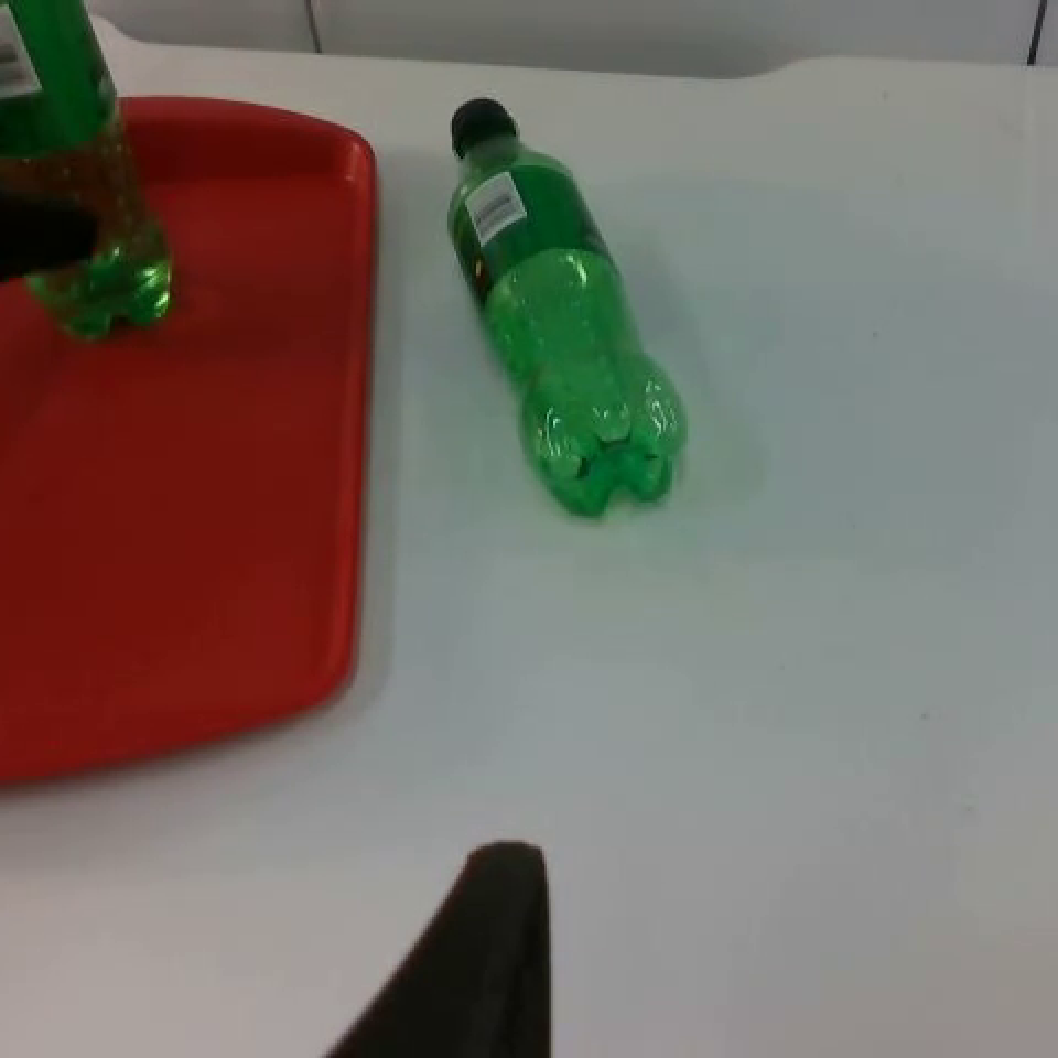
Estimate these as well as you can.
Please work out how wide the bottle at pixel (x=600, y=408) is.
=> 0.057 meters
